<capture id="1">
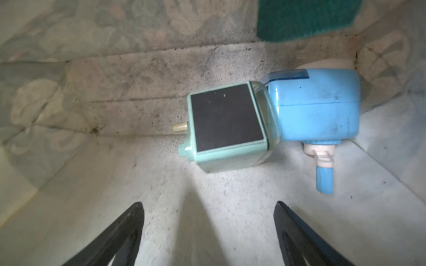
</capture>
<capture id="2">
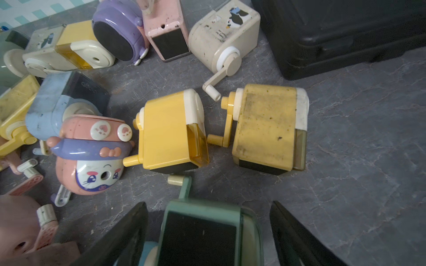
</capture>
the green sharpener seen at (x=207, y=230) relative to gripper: 0.1 in left / 0.1 in down / 0.3 in back.
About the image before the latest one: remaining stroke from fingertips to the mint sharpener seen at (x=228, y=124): 1.1 in.
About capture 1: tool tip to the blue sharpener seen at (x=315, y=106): 4.2 in.
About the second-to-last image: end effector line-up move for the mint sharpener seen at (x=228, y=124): 0.4 in right / 1.8 in up.
